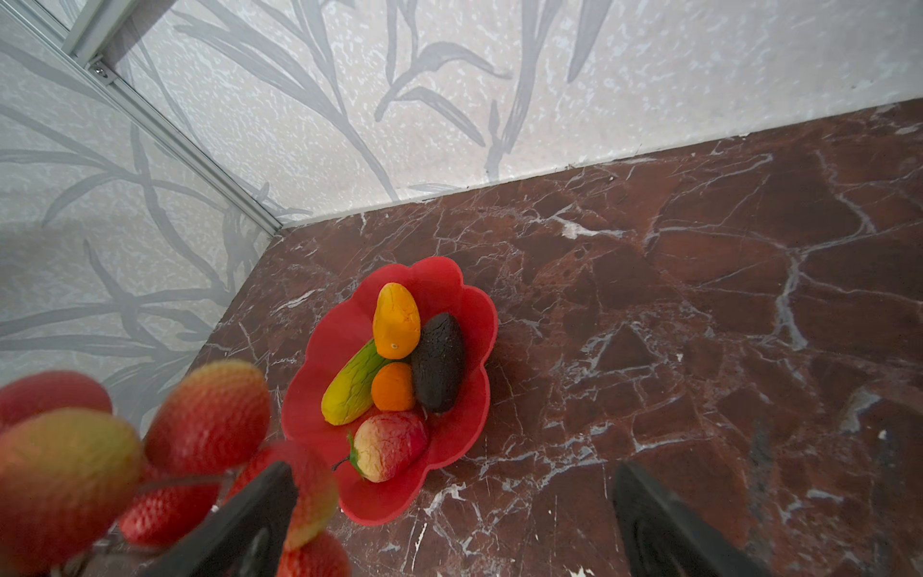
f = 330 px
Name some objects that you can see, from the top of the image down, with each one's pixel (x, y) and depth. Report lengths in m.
1. red plastic bowl: [436, 284], 0.369 m
2. dark avocado: [437, 362], 0.305 m
3. orange fruit: [392, 390], 0.313 m
4. yellow green cucumber: [348, 396], 0.337 m

